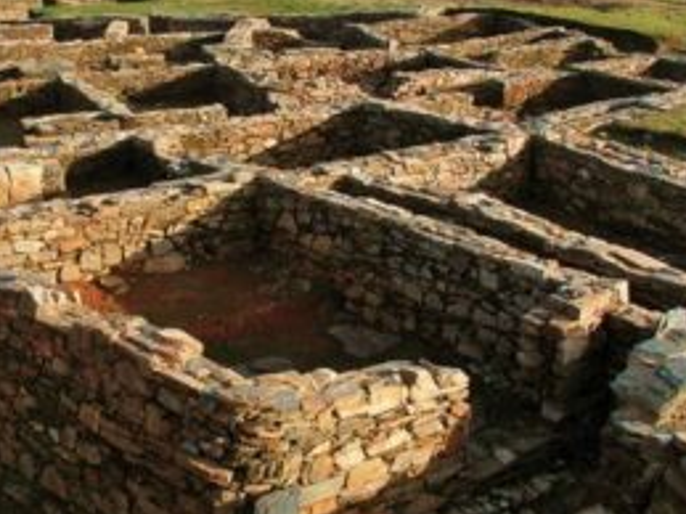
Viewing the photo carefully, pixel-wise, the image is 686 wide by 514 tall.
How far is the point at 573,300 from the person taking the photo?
8921 mm

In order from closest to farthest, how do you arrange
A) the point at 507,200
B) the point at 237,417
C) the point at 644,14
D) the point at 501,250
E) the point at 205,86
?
the point at 237,417 → the point at 501,250 → the point at 507,200 → the point at 205,86 → the point at 644,14

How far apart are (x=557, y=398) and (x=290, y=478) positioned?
270cm

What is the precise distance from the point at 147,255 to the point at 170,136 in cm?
312

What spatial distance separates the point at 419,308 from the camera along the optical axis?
10265mm

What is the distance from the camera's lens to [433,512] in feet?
27.0

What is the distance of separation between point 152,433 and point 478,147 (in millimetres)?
7627

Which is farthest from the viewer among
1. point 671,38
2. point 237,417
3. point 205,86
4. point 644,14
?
point 644,14

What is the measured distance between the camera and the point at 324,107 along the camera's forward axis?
54.0ft

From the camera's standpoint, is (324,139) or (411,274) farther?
(324,139)

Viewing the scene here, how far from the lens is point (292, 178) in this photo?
39.6 ft

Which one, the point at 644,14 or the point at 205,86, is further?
the point at 644,14

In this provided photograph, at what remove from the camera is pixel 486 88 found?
19.5 m

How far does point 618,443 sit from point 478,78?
41.0 ft

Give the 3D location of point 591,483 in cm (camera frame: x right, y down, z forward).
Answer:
(185, 171, 836)

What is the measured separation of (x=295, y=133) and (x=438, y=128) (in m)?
2.17

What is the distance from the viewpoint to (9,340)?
8597 millimetres

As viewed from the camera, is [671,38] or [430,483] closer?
[430,483]

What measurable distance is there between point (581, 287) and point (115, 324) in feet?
12.6

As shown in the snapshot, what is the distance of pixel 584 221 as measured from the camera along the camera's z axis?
45.5ft

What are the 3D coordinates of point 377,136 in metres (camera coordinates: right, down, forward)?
(0.49, -1.81, 16.37)

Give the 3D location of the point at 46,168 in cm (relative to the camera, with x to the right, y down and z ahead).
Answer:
(-380, -114, 1350)

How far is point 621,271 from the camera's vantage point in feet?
33.4
